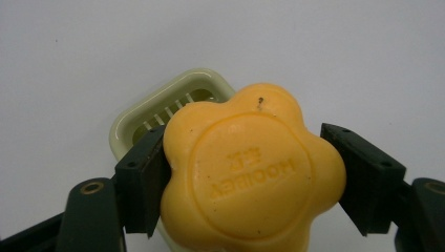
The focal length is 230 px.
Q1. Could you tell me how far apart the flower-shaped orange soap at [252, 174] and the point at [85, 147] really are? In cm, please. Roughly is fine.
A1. about 16 centimeters

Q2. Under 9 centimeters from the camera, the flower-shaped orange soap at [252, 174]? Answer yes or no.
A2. yes

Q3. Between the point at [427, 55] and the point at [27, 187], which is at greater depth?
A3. the point at [427, 55]

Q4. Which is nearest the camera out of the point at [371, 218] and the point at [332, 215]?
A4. the point at [371, 218]

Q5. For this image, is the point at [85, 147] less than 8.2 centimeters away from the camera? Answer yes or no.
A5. no

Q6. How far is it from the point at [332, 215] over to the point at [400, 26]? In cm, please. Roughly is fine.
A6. about 18 centimeters

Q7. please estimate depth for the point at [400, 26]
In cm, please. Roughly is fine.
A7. about 20 centimeters

